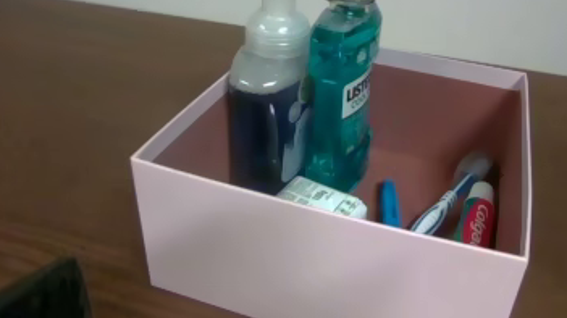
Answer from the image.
Q1. What is the depth gap between the gripper fingertips and the container at (330,257), along the approach direction only? Measure in cm.
A1. Looks like 12.0 centimetres.

Q2. Relative to the gripper, how far over to the left or right is the container at (330,257)? Measure in cm.
A2. That's 0.5 centimetres left.

